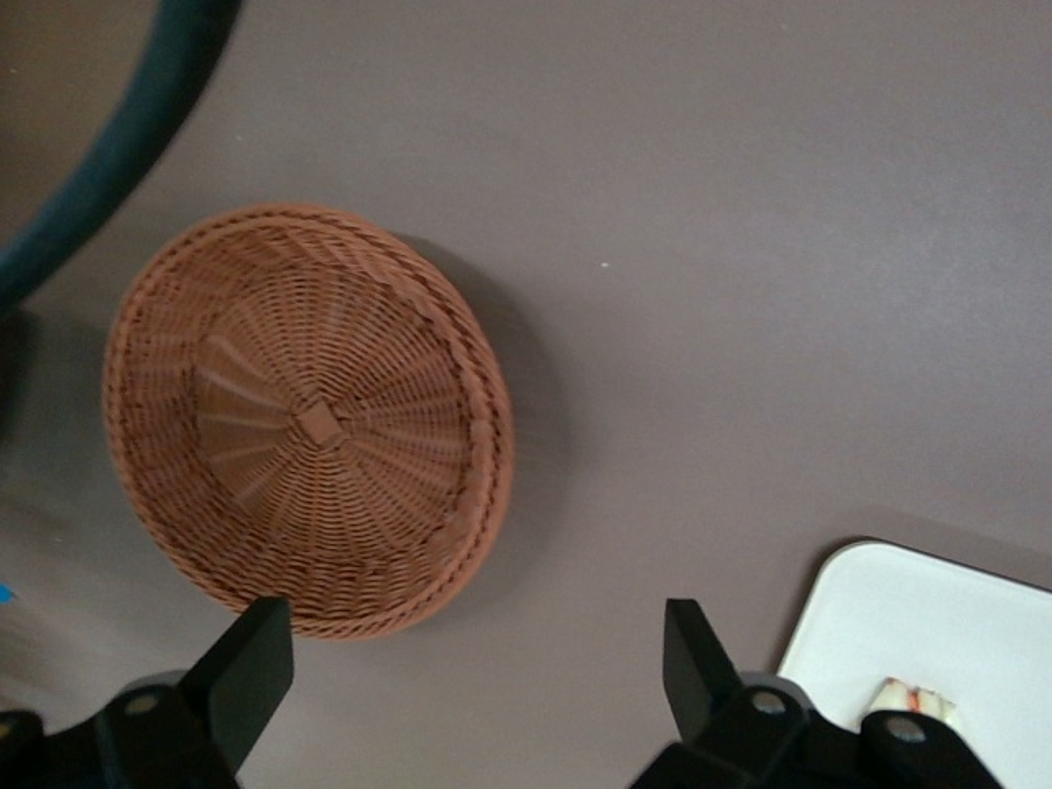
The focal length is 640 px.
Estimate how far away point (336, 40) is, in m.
0.41
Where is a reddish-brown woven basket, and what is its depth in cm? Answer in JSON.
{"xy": [308, 410], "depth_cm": 44.9}
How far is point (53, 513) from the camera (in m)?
0.54
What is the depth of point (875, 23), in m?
0.35
